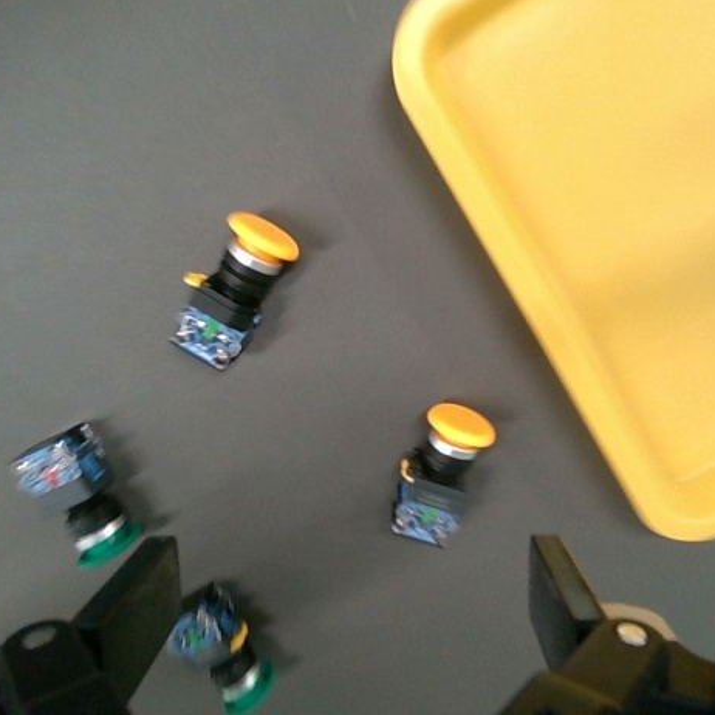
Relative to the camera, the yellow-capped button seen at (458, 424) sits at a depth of 337 mm.
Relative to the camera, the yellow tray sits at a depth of 311 mm.
